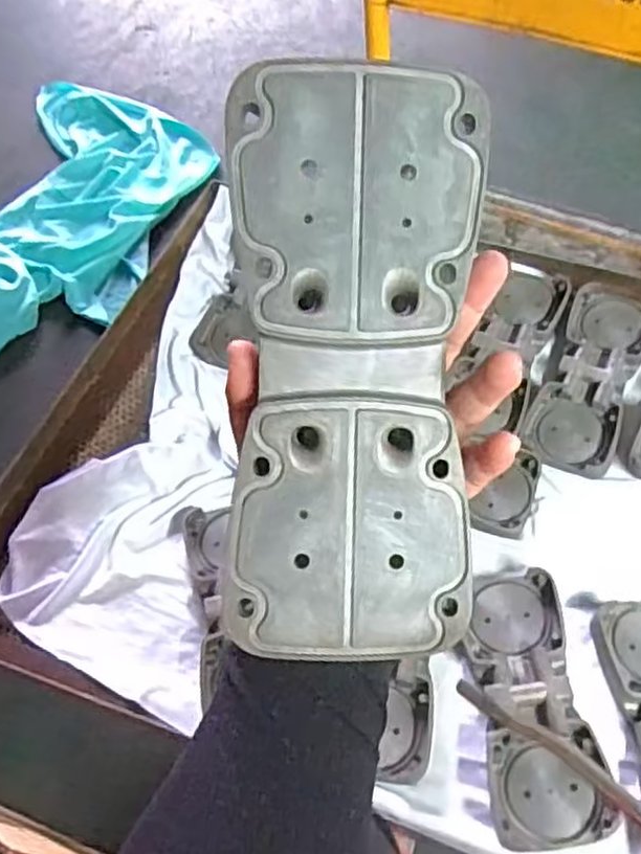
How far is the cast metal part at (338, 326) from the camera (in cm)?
29.7
